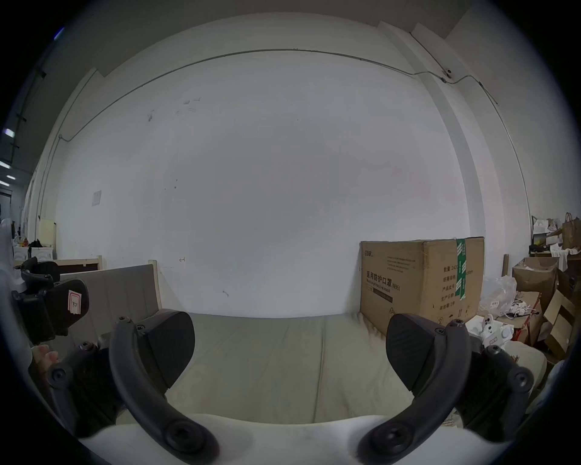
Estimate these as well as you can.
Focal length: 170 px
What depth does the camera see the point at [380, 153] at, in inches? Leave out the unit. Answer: 44.4
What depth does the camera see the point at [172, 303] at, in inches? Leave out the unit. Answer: 41.0
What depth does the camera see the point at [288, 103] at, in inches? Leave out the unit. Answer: 45.1
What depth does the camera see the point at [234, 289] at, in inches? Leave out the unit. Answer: 41.9
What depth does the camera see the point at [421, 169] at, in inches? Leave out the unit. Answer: 44.2
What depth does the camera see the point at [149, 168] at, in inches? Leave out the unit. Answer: 43.4
